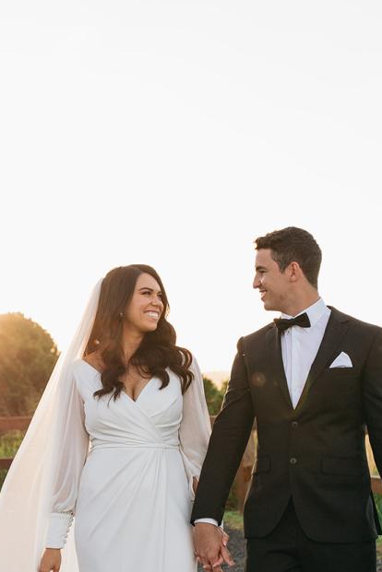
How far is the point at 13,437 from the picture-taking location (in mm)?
16433

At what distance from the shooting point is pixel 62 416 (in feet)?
12.8

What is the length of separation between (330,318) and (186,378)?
698mm

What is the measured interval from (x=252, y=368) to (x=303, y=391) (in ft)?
0.83

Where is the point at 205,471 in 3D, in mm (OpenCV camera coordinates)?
(54, 696, 3525)

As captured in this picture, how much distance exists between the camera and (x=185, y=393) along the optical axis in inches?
150

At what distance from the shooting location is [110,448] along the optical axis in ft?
12.2

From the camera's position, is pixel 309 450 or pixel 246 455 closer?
pixel 309 450

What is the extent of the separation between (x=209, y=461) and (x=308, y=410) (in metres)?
0.46

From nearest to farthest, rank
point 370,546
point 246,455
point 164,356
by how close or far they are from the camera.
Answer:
point 370,546 < point 164,356 < point 246,455

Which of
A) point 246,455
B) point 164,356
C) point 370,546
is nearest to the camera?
point 370,546

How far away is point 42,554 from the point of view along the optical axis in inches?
152

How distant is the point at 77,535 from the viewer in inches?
145

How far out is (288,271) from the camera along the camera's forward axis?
136 inches

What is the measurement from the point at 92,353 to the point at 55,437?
0.38 meters

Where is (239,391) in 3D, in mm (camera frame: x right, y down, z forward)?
(182, 398, 3545)

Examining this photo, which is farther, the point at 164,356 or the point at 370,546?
the point at 164,356

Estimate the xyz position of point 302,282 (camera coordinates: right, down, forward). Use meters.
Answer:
(0.40, -0.01, 3.46)

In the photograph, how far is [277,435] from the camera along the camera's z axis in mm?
3371

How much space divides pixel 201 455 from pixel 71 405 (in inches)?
22.7

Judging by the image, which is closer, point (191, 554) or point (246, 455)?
point (191, 554)

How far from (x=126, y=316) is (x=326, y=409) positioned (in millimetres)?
973

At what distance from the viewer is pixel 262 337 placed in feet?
11.6
